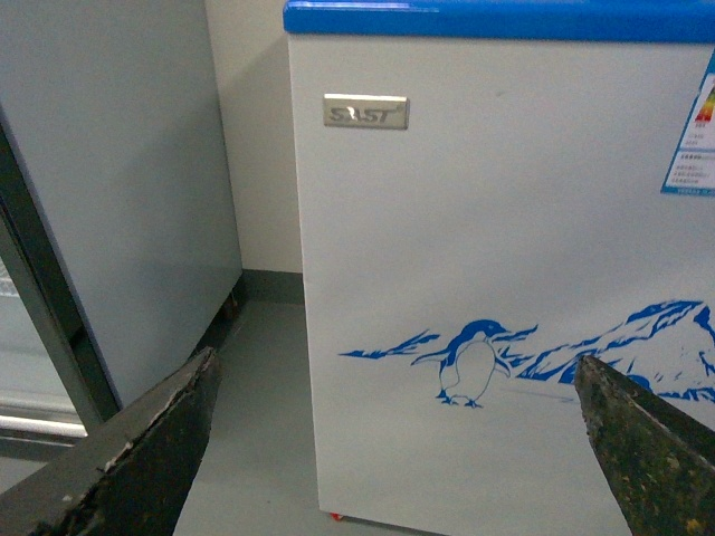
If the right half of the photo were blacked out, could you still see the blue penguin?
no
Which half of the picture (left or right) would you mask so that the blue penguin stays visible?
left
